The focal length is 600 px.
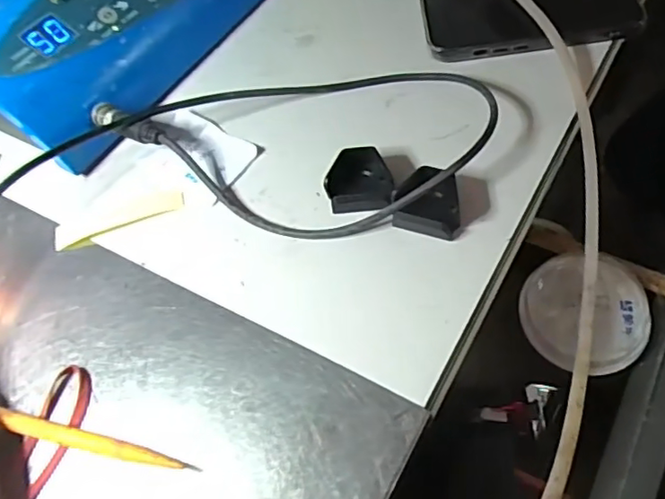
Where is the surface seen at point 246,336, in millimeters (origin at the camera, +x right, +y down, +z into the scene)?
(-43, 44, 325)

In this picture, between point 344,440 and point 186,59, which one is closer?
point 344,440

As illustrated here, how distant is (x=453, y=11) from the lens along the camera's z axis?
0.509 meters

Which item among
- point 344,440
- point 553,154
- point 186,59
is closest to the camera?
point 344,440

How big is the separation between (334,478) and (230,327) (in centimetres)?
9.7

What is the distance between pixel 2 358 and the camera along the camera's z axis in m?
0.350

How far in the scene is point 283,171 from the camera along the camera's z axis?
378 mm

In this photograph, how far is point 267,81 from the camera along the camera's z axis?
1.353ft

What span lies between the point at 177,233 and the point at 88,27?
15.1cm

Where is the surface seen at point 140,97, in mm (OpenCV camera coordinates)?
(-128, -104, 420)

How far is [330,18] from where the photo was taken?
454 mm

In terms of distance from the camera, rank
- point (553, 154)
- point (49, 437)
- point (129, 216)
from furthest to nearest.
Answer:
point (129, 216), point (553, 154), point (49, 437)

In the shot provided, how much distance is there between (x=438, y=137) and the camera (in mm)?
366

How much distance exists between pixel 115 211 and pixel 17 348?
0.092 metres

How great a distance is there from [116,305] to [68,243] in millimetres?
67

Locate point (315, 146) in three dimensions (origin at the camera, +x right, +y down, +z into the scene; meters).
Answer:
(-0.010, -0.066, 0.384)

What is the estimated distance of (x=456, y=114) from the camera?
1.223 feet

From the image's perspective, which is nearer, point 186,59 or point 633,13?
point 633,13

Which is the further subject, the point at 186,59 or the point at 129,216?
the point at 186,59

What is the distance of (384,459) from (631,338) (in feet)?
0.673

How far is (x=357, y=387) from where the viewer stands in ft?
0.966

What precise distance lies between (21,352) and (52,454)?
66 mm

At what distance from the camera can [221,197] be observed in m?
0.372
